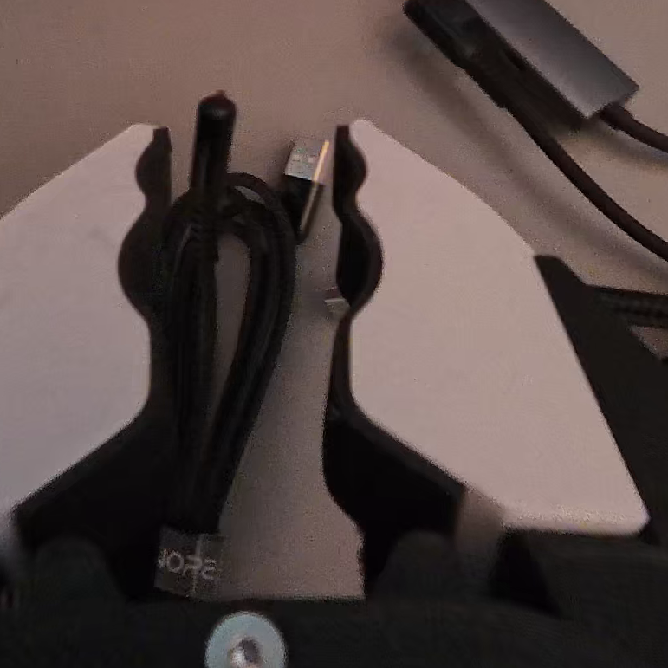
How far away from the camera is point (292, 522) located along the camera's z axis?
198 mm

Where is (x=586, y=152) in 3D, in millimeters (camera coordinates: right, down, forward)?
(67, -51, 190)

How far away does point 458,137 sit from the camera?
7.71 inches

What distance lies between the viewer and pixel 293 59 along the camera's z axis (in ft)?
0.676

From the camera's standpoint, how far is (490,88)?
176 mm

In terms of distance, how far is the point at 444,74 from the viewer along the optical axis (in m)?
0.198

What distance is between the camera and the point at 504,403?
8.0cm

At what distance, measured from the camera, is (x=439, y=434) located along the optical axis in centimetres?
7.7

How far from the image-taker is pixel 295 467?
19.9 centimetres

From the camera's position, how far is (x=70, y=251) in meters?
0.092
